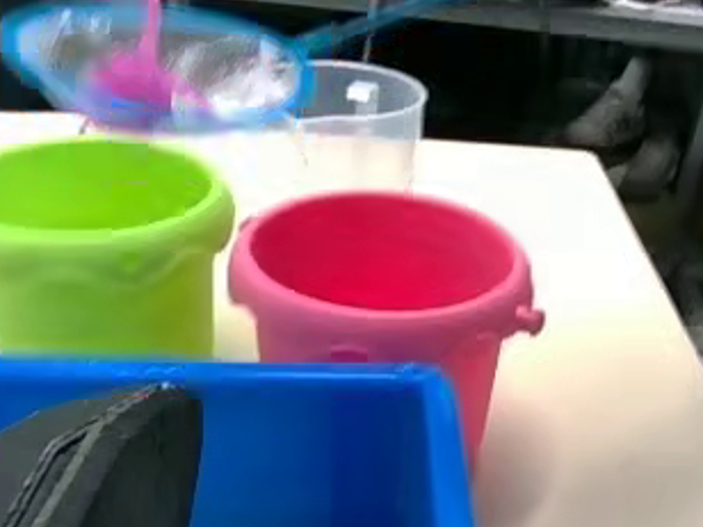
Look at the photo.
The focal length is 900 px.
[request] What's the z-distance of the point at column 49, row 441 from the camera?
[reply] 74 millimeters
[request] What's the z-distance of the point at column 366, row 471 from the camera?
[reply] 301 millimeters
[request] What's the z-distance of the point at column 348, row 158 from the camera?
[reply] 488 millimeters
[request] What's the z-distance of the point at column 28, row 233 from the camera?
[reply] 353 millimeters
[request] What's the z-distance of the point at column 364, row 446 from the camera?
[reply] 298 millimeters
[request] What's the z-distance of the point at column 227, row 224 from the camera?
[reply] 378 millimeters
